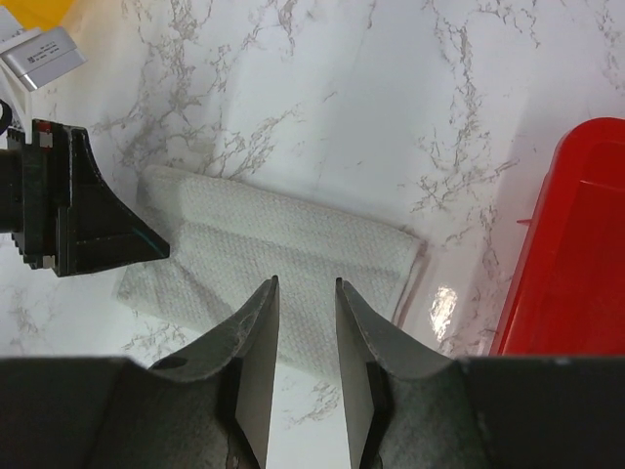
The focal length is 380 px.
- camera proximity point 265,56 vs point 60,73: Point 60,73.
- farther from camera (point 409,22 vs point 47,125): Point 409,22.
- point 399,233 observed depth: 0.30 m.
